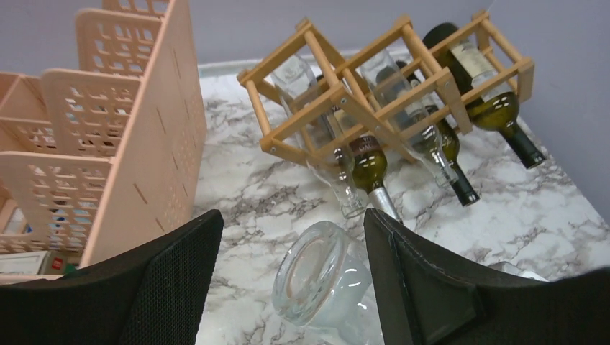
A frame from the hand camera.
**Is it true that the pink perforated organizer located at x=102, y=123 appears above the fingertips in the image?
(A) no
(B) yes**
(B)

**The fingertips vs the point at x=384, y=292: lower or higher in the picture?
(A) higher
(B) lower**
(A)

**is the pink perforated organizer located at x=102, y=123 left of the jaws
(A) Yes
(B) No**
(A)

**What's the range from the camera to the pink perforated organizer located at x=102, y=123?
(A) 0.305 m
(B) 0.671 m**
(A)

